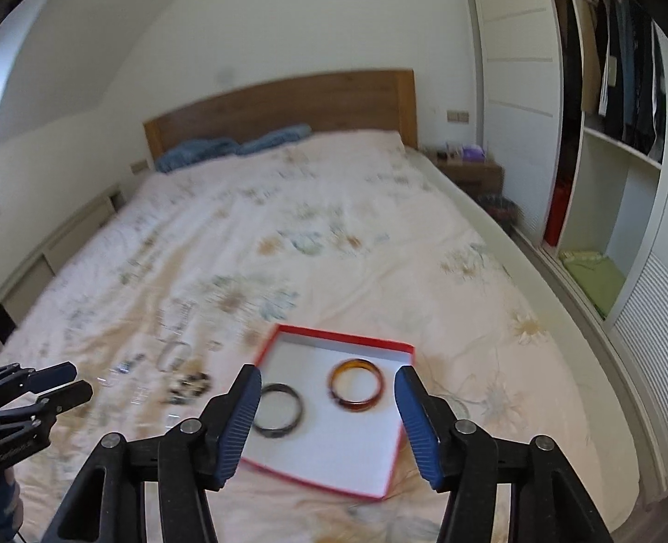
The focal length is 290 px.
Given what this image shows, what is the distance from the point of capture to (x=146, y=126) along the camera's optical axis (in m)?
1.55

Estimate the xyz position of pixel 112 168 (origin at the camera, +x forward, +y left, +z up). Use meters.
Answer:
(1.725, 1.801, 0.902)

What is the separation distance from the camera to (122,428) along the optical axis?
0.31 metres

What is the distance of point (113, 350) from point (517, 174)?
1927mm

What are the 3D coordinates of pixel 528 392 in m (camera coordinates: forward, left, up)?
(0.291, -0.262, -0.153)

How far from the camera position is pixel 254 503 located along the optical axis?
0.23 metres

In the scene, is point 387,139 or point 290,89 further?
point 290,89

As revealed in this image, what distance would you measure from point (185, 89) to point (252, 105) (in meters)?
0.53

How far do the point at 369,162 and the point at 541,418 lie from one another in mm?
1175

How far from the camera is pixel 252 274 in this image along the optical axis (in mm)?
591

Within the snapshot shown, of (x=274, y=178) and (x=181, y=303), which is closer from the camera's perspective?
(x=181, y=303)

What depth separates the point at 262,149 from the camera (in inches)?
55.92

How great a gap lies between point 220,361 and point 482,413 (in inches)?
15.43

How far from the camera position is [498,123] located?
4.657 ft

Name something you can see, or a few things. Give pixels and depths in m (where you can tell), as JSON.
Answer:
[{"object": "beaded bracelet", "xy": [192, 383]}, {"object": "dark bangle", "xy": [280, 410]}, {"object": "amber bangle", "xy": [357, 385]}, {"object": "red box", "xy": [388, 475], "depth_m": 0.240}, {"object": "wooden headboard", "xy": [284, 107], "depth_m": 1.582}, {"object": "blue blanket", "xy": [233, 148], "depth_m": 1.510}]

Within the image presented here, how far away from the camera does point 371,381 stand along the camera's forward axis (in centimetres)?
36.6

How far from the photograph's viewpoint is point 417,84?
1538 mm

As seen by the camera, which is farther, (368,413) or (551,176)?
(551,176)
